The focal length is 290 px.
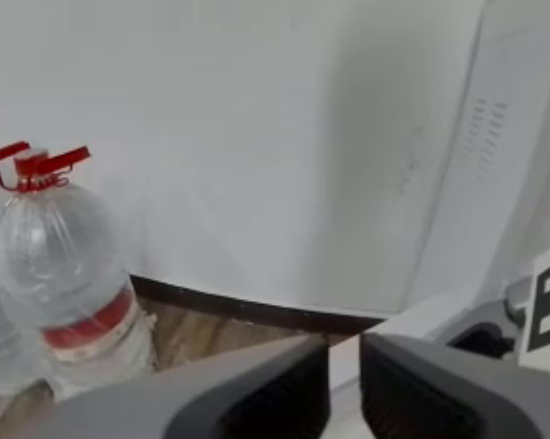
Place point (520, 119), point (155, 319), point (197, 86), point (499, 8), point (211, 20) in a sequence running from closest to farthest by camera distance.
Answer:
point (520, 119) < point (499, 8) < point (211, 20) < point (197, 86) < point (155, 319)

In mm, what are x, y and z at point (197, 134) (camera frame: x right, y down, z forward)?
(-167, -177, 601)

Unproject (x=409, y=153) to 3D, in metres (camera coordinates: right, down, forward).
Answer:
(0.259, -0.129, 0.505)

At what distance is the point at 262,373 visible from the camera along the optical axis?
0.084 meters

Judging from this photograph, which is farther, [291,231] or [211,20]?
[291,231]

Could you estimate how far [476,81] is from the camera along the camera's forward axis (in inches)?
14.91

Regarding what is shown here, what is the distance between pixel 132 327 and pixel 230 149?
430 millimetres

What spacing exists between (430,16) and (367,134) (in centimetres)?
25.1

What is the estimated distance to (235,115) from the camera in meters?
0.561

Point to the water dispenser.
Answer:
(543, 125)

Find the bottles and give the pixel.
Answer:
(58, 268)

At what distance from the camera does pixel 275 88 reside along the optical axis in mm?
517

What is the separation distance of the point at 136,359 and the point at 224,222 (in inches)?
14.63

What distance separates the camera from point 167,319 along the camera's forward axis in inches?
31.58

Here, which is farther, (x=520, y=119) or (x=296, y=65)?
(x=296, y=65)

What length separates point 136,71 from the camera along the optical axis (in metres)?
0.570

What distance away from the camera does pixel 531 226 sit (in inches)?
10.48

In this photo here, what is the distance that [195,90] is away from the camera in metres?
0.558

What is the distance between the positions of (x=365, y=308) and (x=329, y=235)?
0.238 m
